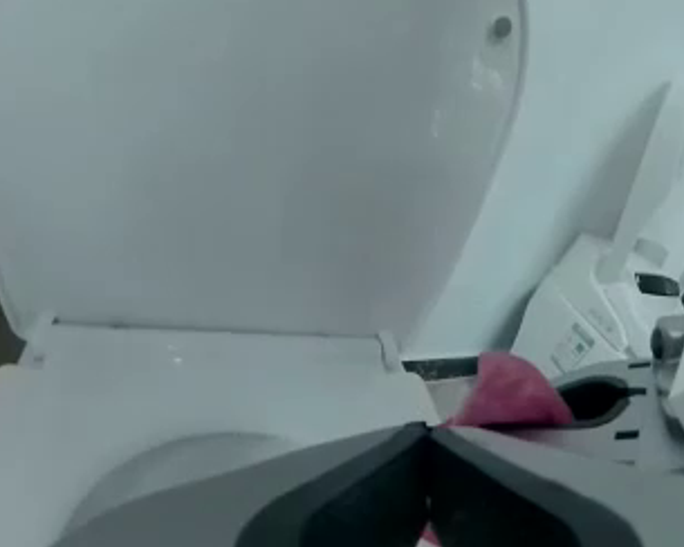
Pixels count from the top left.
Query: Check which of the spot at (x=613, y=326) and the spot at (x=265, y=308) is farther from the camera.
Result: spot at (x=613, y=326)
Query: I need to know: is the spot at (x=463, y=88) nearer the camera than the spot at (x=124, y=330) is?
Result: yes
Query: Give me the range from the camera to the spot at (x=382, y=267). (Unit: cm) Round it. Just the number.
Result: 28
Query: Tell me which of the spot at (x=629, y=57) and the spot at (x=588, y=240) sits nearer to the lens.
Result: spot at (x=629, y=57)
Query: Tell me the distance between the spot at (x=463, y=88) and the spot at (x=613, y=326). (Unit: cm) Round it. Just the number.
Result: 56
